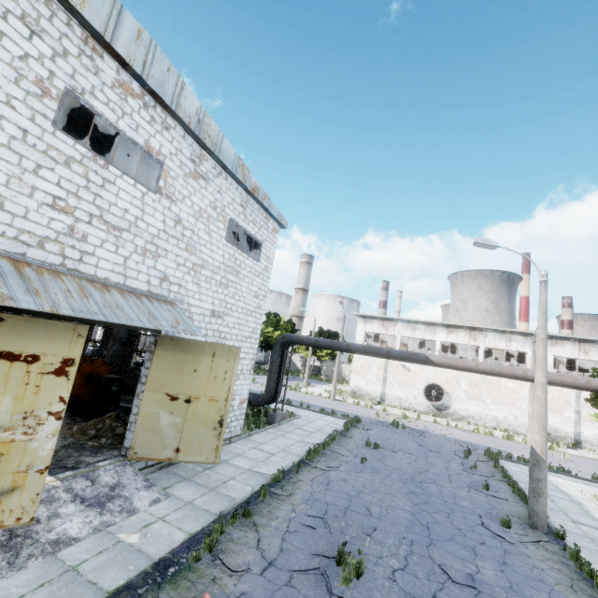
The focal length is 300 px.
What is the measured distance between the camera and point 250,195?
13.7 m

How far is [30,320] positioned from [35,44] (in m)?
5.76

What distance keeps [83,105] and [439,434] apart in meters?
27.1

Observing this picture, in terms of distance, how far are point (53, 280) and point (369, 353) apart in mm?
13769

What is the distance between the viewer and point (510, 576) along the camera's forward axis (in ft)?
23.7

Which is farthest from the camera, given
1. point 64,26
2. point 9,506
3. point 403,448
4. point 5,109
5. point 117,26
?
point 403,448

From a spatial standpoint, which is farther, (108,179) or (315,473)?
(315,473)

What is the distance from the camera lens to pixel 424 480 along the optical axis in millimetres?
12641

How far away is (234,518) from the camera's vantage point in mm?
7453

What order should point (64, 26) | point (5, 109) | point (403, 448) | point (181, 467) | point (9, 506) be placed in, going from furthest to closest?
point (403, 448) → point (181, 467) → point (64, 26) → point (5, 109) → point (9, 506)

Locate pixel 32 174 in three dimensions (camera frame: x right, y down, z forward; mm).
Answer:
(-5691, -2661, 6379)

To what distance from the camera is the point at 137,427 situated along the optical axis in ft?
30.2

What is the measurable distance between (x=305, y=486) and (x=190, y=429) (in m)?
4.36

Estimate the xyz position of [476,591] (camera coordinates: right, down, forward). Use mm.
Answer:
(3861, 6387, 6520)

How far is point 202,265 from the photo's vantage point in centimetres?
1132

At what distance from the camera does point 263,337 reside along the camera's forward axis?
160ft

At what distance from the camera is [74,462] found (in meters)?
8.38

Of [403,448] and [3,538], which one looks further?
[403,448]

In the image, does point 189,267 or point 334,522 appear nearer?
point 334,522

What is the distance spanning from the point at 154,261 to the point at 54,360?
4.16 metres

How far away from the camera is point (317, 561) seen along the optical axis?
665cm

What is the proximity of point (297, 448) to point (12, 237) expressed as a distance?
42.2ft

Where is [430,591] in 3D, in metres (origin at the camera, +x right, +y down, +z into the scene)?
(2.76, 6.16, 6.29)
